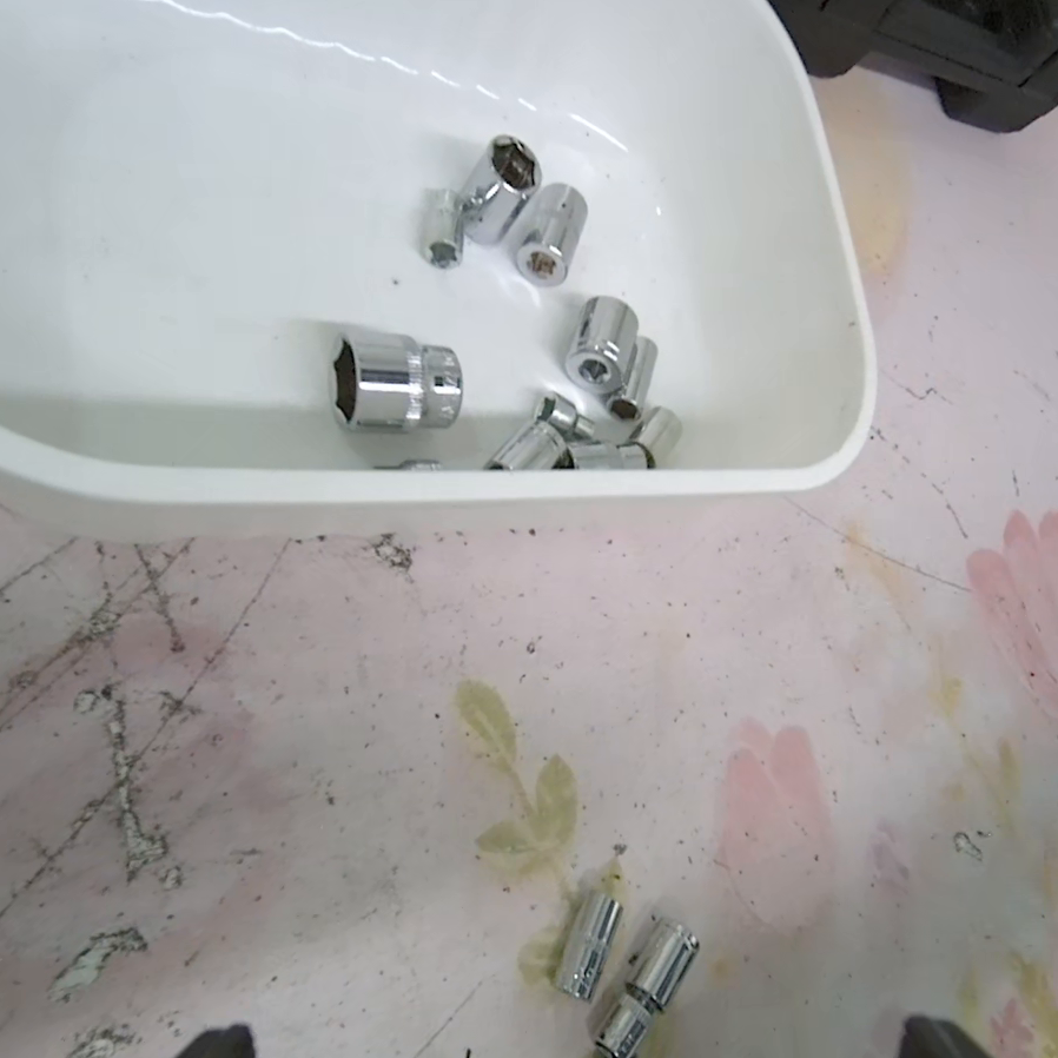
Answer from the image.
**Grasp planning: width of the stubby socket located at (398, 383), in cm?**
3.4 cm

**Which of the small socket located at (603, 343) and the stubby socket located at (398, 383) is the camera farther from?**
the small socket

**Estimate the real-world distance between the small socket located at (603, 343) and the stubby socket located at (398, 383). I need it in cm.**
7.2 cm

